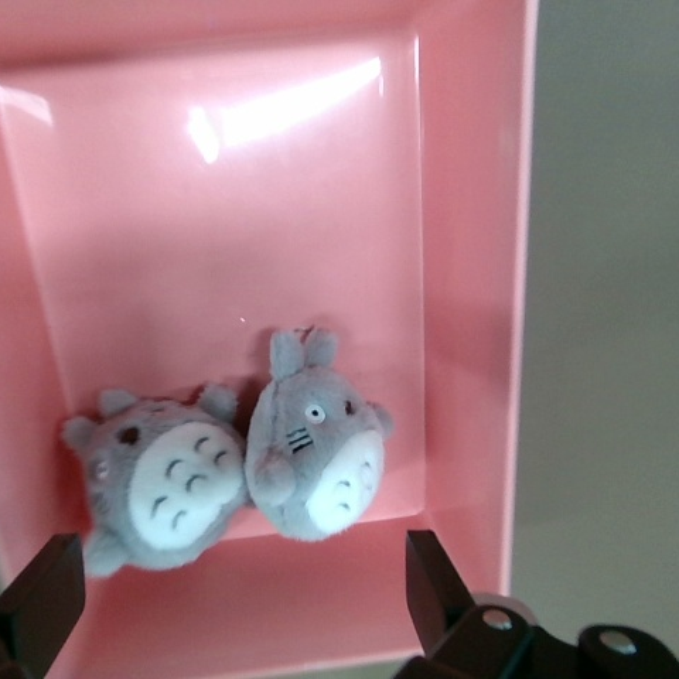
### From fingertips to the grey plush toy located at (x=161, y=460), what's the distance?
13.1 cm from the fingertips.

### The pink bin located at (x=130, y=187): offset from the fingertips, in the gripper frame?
Shift 6.8 cm to the left, 12.6 cm up and 14.4 cm forward.

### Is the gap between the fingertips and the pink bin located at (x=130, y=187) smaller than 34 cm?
yes

